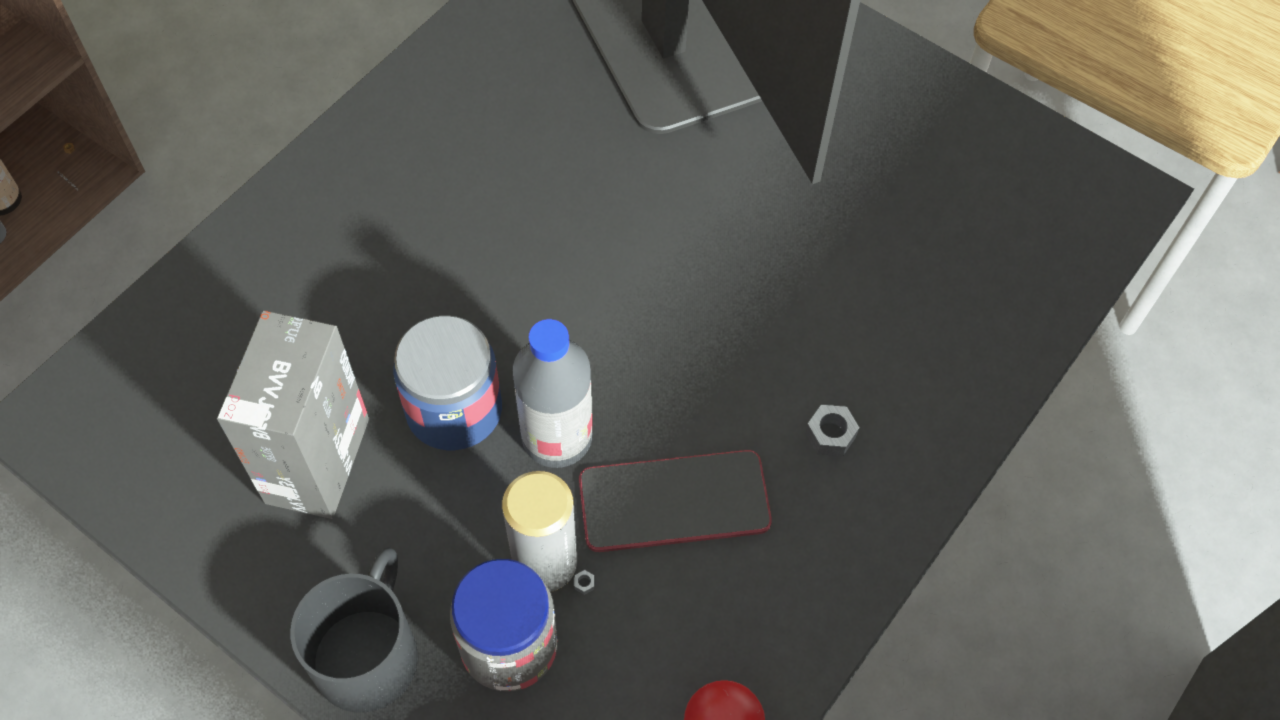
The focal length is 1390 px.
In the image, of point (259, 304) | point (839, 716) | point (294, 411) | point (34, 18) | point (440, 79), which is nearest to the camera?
point (294, 411)

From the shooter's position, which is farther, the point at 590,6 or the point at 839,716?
the point at 839,716

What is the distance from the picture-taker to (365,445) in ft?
3.966

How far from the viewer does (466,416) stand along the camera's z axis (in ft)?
3.784

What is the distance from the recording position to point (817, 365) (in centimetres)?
125.4

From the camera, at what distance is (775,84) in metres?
1.218

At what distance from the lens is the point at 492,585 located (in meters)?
1.041

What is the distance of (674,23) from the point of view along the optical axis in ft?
4.496

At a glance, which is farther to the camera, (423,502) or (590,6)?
(590,6)

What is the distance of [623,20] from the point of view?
143.3 cm

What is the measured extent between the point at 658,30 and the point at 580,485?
48.8 cm

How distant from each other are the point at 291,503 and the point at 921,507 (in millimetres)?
534

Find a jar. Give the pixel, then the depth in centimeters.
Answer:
[448,382], 112.8 centimeters

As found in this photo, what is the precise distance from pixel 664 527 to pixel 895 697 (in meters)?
0.948

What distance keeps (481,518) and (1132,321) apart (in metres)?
1.426

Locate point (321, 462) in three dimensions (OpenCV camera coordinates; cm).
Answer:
(-25.5, 8.2, 111.1)

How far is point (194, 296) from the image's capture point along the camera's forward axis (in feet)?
4.193

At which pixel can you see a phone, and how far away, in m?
[674, 501], 1.180 m

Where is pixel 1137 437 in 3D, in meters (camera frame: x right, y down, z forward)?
(0.783, 0.122, 2.187)
